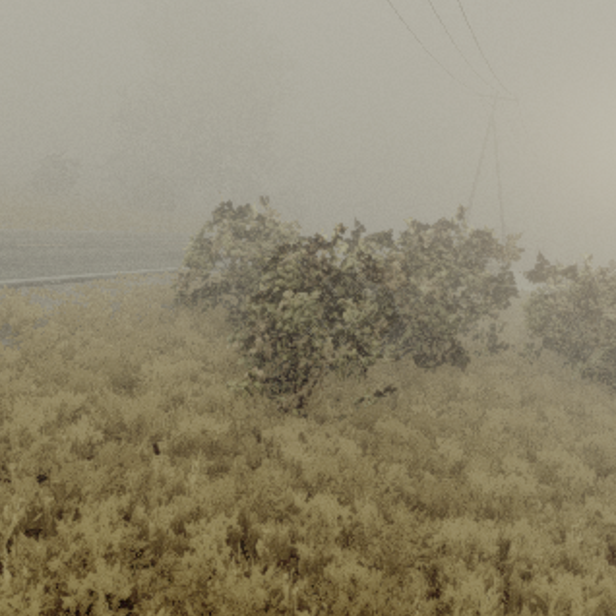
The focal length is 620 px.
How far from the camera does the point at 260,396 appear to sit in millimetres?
10210

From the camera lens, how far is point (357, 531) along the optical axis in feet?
22.8

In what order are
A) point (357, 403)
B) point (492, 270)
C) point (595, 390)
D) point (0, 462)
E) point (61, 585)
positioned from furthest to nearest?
point (492, 270), point (595, 390), point (357, 403), point (0, 462), point (61, 585)

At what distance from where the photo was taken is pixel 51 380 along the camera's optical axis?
968cm

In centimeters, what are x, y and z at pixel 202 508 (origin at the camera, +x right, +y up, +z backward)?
(-105, -199, -677)

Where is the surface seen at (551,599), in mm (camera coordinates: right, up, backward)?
(2245, -2617, -5939)

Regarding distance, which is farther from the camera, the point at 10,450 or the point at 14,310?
the point at 14,310

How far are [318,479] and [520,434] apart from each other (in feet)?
16.3

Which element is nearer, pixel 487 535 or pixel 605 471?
pixel 487 535

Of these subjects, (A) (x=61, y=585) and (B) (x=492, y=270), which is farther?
(B) (x=492, y=270)

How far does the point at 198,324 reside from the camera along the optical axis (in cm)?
1440

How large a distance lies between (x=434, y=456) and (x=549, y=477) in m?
1.82

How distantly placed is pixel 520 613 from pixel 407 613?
1588 millimetres

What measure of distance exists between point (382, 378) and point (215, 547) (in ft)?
22.3

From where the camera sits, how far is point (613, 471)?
10170 mm

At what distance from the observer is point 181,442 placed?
27.7 ft

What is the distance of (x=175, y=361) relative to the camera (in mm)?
11227

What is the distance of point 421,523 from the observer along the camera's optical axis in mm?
7228

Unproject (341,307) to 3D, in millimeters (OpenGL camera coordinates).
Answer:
(598, 72, -10481)

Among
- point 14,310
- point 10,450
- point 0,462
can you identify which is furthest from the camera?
point 14,310
